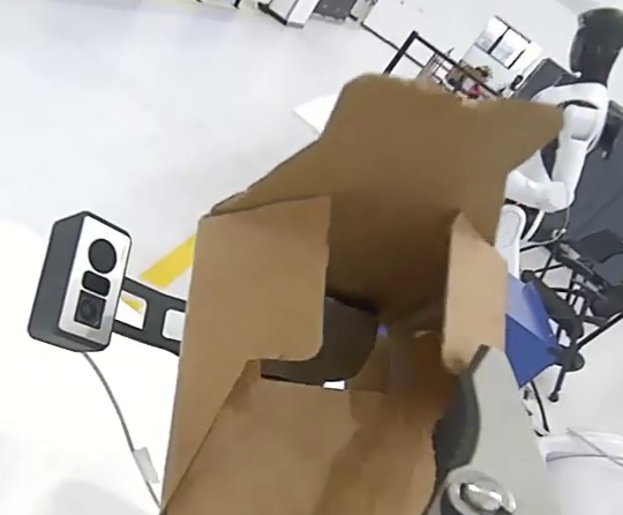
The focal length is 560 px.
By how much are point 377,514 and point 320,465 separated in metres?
0.02

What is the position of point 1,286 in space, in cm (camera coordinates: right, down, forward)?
(-35.9, 3.0, 59.2)

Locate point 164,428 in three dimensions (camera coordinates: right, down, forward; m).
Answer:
(-0.159, 0.189, 0.581)

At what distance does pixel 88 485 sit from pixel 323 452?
1.366ft

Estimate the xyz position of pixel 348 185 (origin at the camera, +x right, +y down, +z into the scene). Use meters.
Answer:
(0.009, -0.018, 0.150)

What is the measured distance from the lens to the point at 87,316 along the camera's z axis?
0.26 meters

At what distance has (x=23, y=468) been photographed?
44.2 cm

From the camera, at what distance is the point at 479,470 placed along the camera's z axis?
3.70 inches

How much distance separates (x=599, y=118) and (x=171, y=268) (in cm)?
165.6

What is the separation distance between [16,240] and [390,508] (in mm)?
660

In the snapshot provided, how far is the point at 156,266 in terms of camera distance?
2.11m

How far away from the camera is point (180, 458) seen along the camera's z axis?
0.13m

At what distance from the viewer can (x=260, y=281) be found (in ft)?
0.48

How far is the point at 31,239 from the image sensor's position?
2.254 ft

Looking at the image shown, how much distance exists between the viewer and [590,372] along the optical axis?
4141 millimetres

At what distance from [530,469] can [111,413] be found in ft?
1.76

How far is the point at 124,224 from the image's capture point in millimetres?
2189
